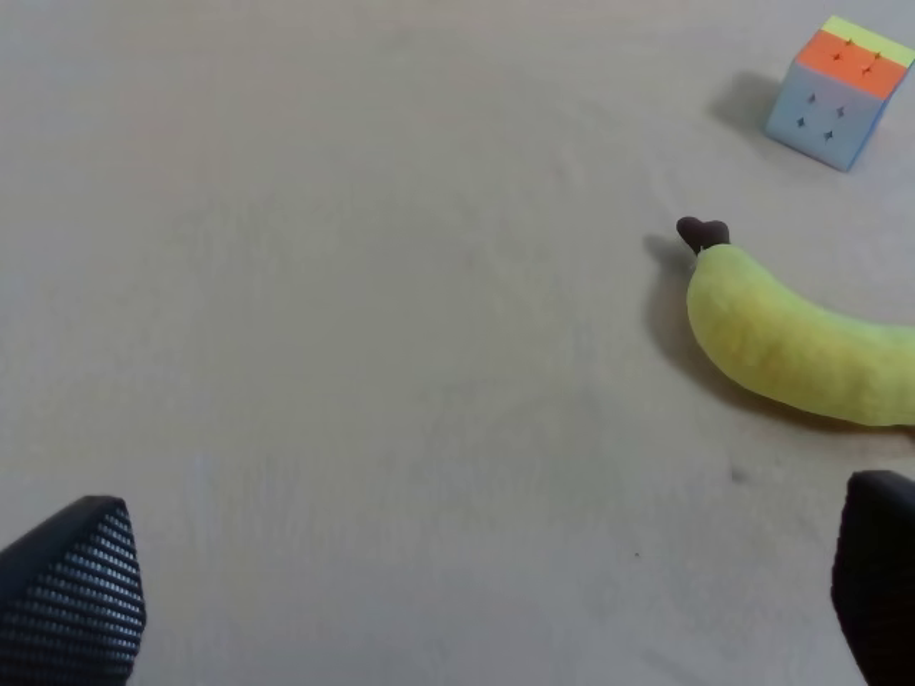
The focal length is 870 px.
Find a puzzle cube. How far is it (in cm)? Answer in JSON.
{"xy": [839, 89], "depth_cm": 49.1}
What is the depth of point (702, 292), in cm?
42.0
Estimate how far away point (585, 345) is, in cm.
44.7
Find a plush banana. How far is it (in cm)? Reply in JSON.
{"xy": [794, 345], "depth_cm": 39.0}
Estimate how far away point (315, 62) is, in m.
0.559
